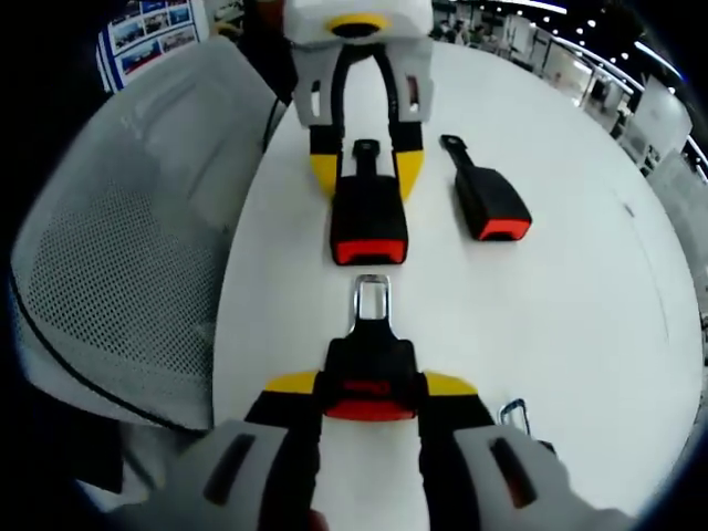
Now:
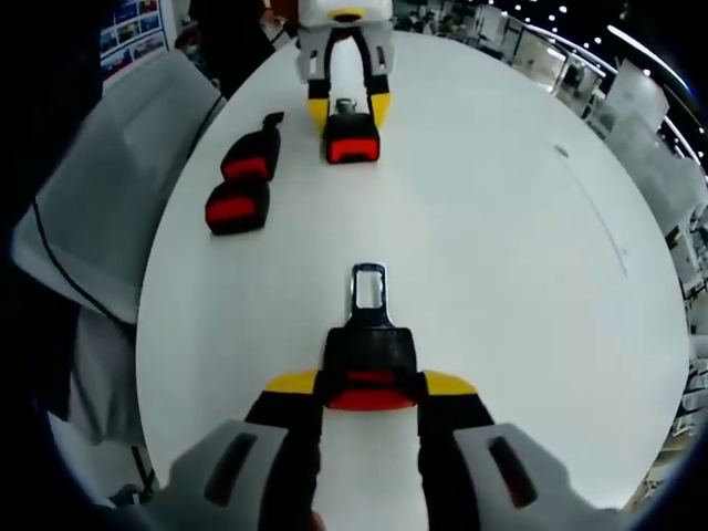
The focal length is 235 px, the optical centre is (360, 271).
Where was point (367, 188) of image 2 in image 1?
[515, 284]
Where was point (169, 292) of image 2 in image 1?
hidden
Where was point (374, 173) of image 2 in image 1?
[516, 260]
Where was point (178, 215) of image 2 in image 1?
[254, 284]
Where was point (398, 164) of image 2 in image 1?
[533, 248]
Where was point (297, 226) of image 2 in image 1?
[453, 336]
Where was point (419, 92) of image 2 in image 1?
[513, 133]
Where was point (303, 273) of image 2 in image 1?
hidden
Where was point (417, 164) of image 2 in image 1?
[547, 248]
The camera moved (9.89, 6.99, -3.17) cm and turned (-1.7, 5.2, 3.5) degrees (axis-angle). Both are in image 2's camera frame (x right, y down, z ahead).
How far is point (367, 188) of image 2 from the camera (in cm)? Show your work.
Match in image 1: (515, 284)
Lens distortion: too large to triangulate
Estimated depth ≈ 19.4 cm
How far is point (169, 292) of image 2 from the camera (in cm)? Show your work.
Match in image 1: hidden, so can't triangulate
Estimated depth ≈ 15.1 cm
